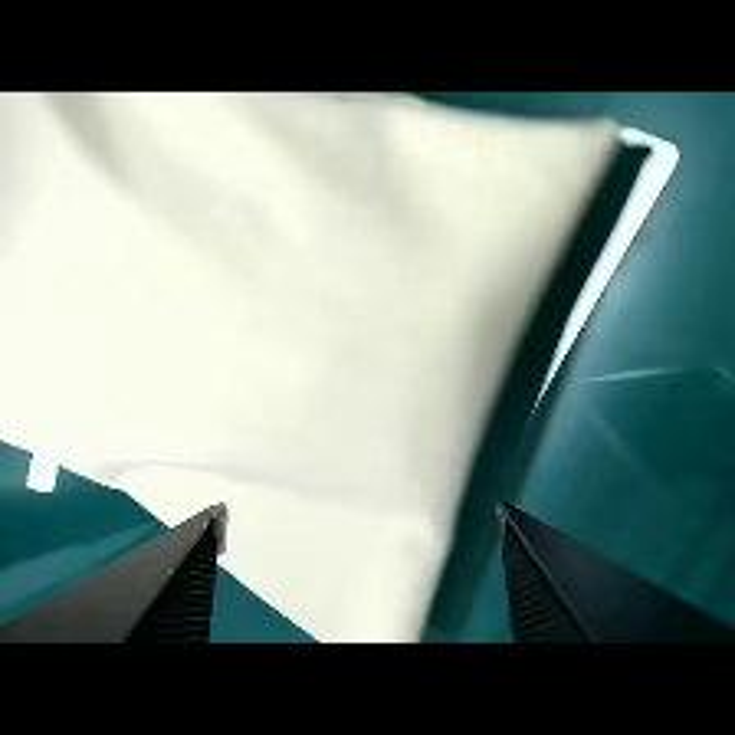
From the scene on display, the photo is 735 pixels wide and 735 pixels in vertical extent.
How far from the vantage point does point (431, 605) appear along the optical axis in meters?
0.241

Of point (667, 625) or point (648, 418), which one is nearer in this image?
point (667, 625)

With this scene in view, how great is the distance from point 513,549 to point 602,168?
0.325 ft

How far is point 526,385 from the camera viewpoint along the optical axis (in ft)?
0.694

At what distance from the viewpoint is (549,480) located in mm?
212

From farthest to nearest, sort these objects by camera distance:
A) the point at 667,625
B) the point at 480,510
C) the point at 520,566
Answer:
the point at 480,510 > the point at 520,566 > the point at 667,625

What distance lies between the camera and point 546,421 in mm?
209

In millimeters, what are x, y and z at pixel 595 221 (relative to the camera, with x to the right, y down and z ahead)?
(70, -48, 192)

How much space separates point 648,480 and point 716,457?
0.018 metres

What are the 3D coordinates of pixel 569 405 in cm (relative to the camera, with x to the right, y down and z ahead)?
(6.8, -0.1, 20.5)

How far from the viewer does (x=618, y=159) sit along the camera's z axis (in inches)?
7.33

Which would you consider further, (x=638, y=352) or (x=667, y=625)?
(x=638, y=352)

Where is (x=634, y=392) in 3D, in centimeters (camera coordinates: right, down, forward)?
(8.1, -0.4, 19.4)

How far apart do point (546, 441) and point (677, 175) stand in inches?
2.94

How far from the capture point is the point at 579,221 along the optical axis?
194 mm

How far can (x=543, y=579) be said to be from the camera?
139mm

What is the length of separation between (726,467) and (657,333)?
37mm

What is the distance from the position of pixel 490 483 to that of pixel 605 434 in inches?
1.48

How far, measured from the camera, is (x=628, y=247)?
0.189 metres

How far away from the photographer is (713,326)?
181 millimetres

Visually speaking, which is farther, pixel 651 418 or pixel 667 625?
pixel 651 418

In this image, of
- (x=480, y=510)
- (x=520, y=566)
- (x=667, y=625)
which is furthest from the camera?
(x=480, y=510)
